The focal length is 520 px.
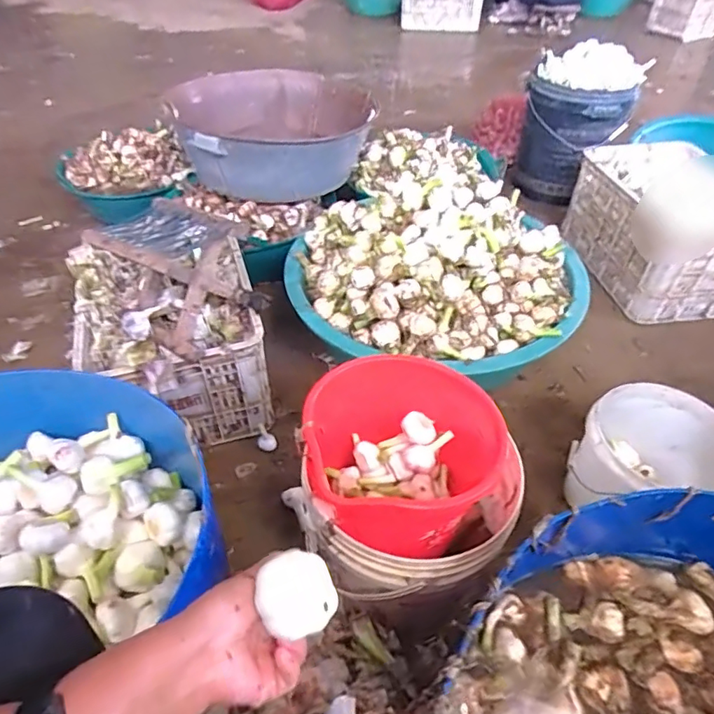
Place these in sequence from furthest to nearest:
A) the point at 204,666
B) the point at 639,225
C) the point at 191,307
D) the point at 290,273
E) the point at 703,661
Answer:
1. the point at 639,225
2. the point at 290,273
3. the point at 191,307
4. the point at 703,661
5. the point at 204,666

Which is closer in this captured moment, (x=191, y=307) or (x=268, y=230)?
(x=191, y=307)

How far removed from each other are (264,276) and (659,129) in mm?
1615

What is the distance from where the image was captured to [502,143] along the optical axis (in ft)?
7.32

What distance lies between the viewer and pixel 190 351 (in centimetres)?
101.4

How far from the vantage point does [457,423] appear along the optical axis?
83.2cm

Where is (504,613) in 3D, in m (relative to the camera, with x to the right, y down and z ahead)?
(0.194, 0.338, 0.688)

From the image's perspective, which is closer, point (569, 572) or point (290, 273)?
point (569, 572)

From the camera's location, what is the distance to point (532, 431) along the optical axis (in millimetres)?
1254

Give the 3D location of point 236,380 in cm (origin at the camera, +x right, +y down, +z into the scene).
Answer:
(-25.6, 4.9, 109.9)

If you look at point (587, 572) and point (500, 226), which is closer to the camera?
point (587, 572)

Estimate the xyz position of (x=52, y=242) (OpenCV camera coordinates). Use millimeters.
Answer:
(-1209, -455, 2048)

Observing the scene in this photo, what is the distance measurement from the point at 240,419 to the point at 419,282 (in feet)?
1.67

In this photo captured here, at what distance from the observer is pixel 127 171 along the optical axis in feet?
6.17

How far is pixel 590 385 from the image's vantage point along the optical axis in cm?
131.0

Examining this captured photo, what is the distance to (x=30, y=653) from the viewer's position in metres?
0.34

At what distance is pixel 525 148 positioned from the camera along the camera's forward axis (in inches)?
78.38

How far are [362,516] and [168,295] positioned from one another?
0.69m

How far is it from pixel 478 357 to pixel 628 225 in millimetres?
759

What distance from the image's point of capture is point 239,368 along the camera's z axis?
1.08m

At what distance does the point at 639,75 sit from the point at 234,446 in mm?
1787

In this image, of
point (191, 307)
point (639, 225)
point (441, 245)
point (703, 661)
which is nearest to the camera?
point (703, 661)

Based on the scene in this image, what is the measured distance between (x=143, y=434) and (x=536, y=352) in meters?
0.80
